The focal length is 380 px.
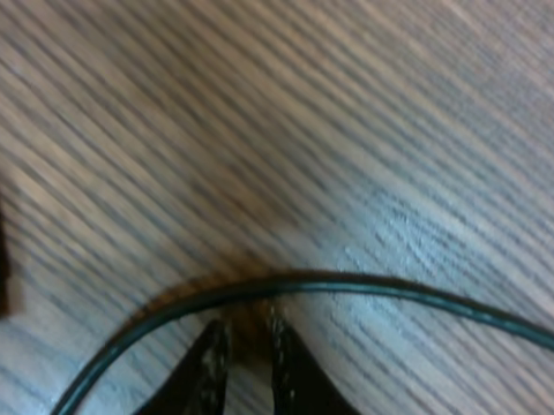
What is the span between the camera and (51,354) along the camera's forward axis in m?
0.10

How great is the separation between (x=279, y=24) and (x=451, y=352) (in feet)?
0.32

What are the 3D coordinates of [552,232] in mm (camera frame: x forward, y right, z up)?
(103, 73, -7)

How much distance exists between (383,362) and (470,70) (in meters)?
0.08

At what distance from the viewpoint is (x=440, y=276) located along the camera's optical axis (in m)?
0.10

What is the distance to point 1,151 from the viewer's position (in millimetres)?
92

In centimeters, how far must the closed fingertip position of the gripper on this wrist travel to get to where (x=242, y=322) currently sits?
0.5

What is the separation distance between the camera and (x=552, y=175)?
0.10 metres

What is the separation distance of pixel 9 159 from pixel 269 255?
0.07 meters

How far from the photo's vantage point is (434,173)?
3.96 inches

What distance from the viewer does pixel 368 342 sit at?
0.10 m

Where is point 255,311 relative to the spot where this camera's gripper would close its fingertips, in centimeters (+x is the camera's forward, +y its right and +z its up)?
(0.4, 0.1, 0.6)

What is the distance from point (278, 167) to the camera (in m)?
0.10

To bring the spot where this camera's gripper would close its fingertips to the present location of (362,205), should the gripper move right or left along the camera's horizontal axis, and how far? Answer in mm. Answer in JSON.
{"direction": "right", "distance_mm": 29}

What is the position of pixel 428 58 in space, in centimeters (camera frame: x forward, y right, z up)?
(9.9, 3.9, 3.9)

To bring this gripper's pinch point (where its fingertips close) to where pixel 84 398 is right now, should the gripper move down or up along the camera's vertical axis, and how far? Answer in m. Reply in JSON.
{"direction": "down", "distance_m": 0.017}

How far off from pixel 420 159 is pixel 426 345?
50mm

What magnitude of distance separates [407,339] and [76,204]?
9.5 cm

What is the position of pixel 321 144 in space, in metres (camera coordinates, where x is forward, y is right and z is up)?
(0.098, 0.011, 0.016)

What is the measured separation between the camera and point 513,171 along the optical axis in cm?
10.2

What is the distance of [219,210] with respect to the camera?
97 mm

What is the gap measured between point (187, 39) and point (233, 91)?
18 mm
